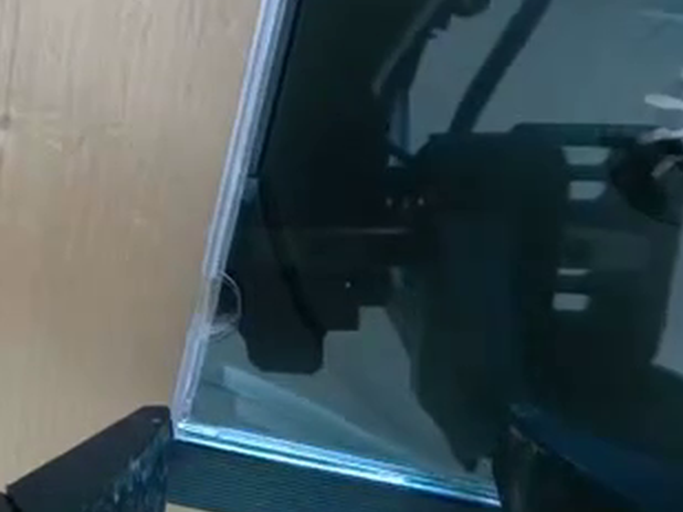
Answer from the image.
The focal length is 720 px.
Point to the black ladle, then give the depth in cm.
Not in the image
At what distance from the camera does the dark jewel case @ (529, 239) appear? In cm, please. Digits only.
10.8
